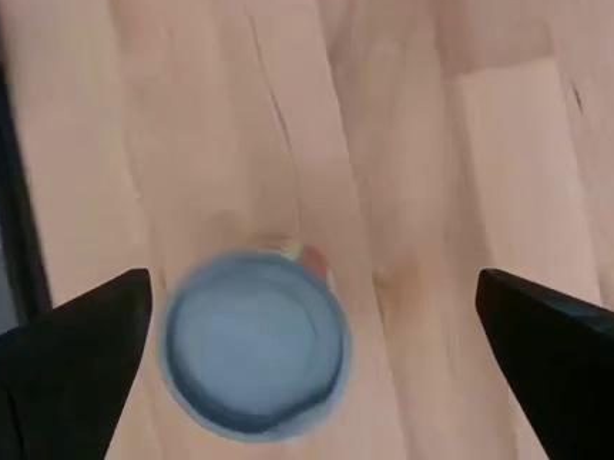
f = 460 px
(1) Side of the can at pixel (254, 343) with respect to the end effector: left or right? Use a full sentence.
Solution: The can at pixel (254, 343) lies to the gripper's left.
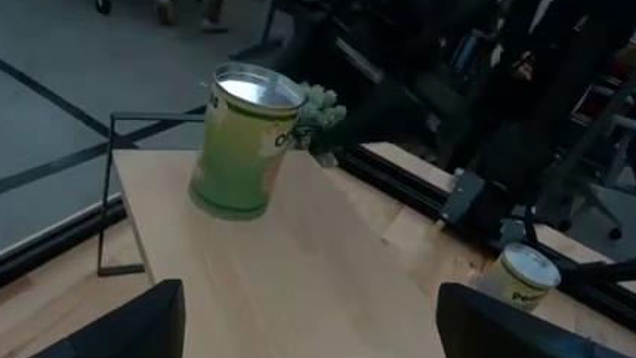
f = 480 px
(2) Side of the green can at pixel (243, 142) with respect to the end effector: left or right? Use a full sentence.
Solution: The green can at pixel (243, 142) lies to the gripper's left.
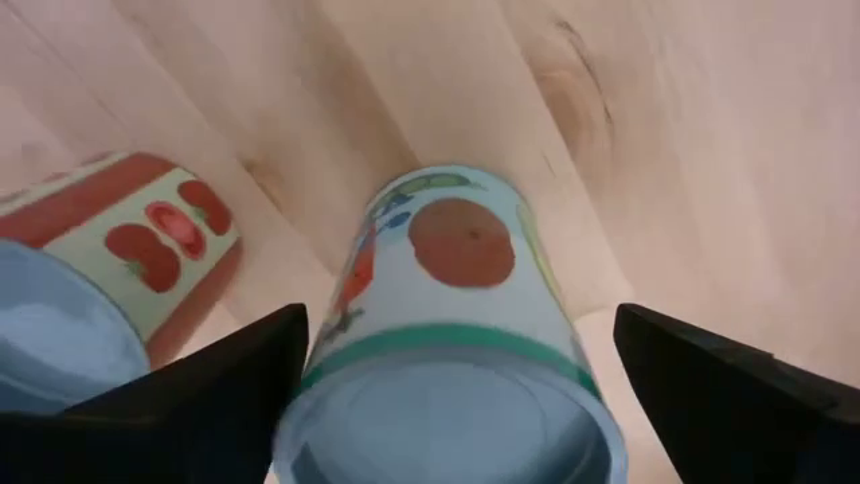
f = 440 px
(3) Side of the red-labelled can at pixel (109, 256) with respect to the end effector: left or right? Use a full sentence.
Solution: The red-labelled can at pixel (109, 256) lies to the gripper's left.
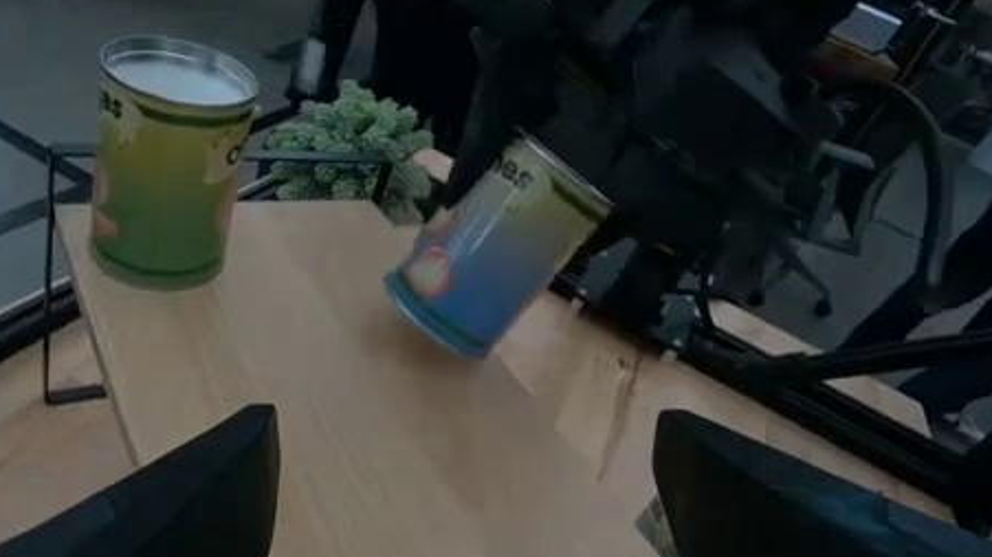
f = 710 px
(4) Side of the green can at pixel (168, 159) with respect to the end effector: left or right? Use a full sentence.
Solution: The green can at pixel (168, 159) lies to the gripper's left.
